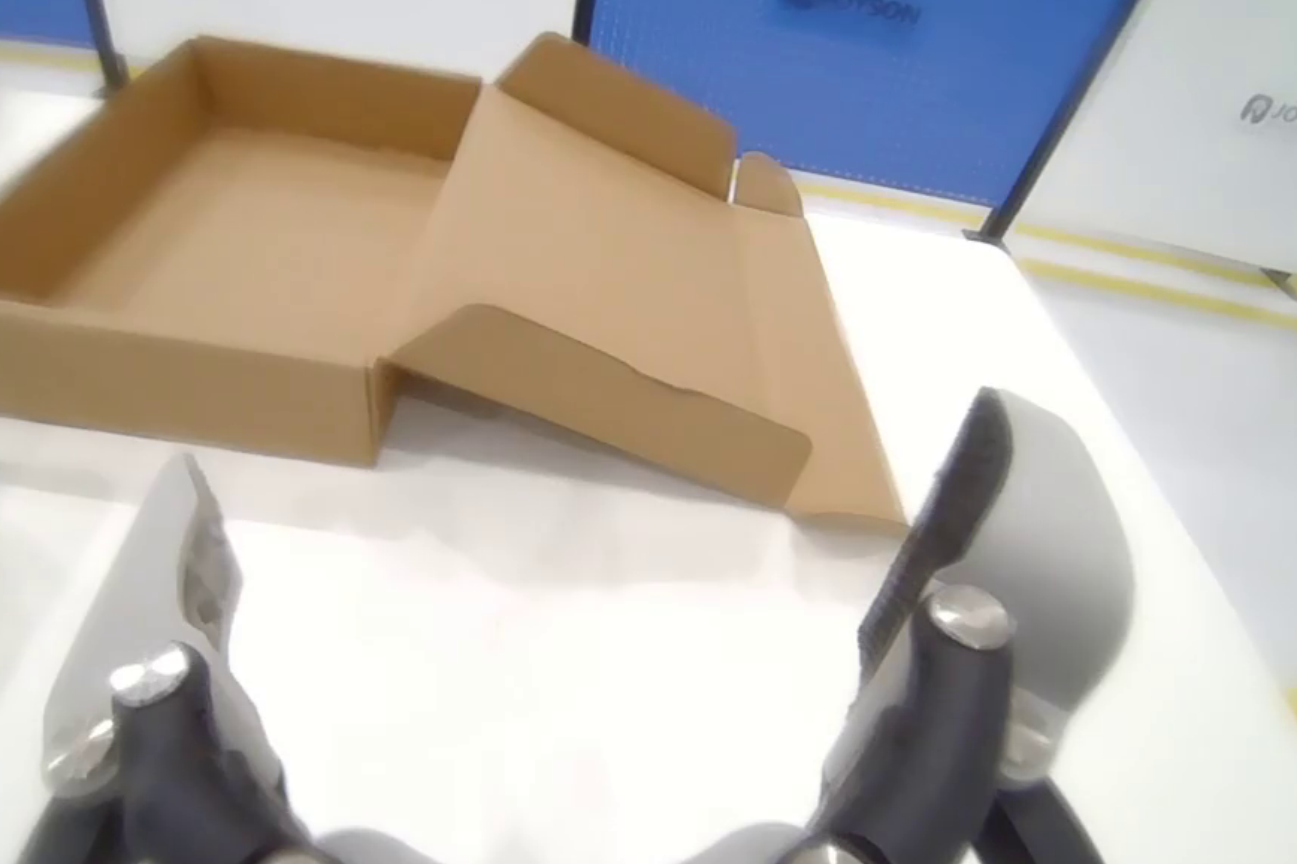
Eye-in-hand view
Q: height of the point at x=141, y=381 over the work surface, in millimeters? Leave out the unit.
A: 39
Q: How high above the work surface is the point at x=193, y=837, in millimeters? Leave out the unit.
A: 195
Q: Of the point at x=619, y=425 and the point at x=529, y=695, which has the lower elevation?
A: point at x=529, y=695
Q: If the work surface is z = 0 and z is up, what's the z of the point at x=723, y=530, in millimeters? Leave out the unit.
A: 0
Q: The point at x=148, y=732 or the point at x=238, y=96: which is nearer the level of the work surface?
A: point at x=238, y=96
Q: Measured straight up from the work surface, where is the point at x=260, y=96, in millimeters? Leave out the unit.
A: 30
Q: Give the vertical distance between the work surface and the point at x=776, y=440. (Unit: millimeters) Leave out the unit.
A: 50
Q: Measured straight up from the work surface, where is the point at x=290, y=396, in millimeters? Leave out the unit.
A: 42
